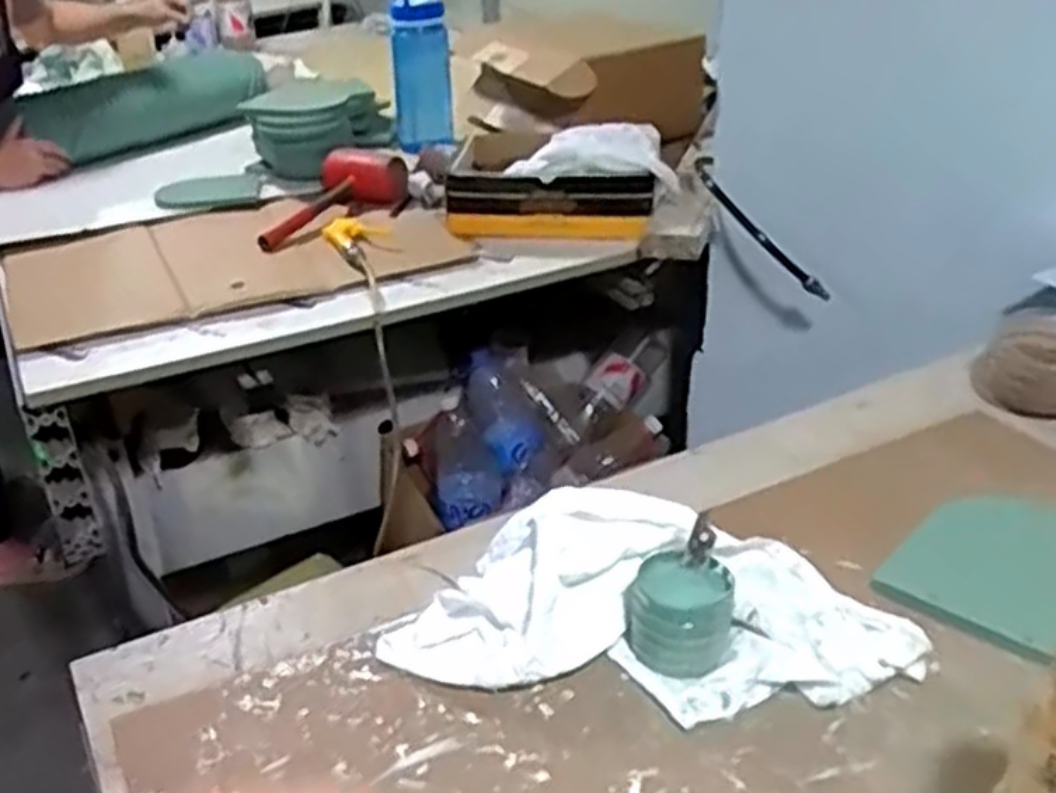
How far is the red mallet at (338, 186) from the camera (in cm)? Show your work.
Opposite edges: (257, 236), (408, 178)
Actual size ≈ 25.2 cm
Size in pixels = √((408 - 257)² + (236 - 178)²) = 162 px
Focal length ≈ 990 px
Depth = focal length × actual size / size in pixels = 990 × 25.2 / 162 = 154.0 cm
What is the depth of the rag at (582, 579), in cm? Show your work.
Opposite edges: (444, 589), (926, 677)
Actual size ≈ 35.0 cm
Size in pixels = √((926 - 444)² + (677 - 589)²) = 490 px
Depth = focal length × actual size / size in pixels = 990 × 35.0 / 490 = 70.7 cm
